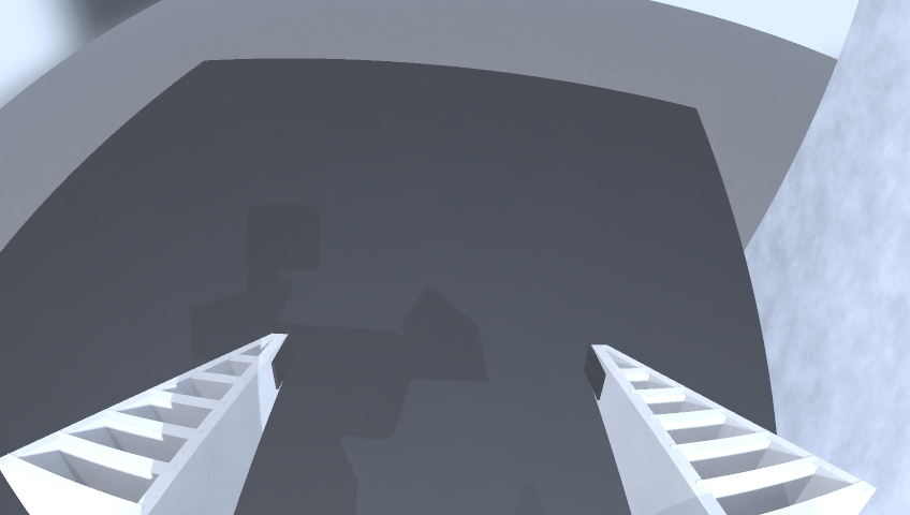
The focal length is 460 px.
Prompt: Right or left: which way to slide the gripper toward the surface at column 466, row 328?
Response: right

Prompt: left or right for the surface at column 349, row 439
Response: left

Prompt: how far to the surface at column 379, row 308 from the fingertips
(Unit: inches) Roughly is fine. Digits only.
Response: 11

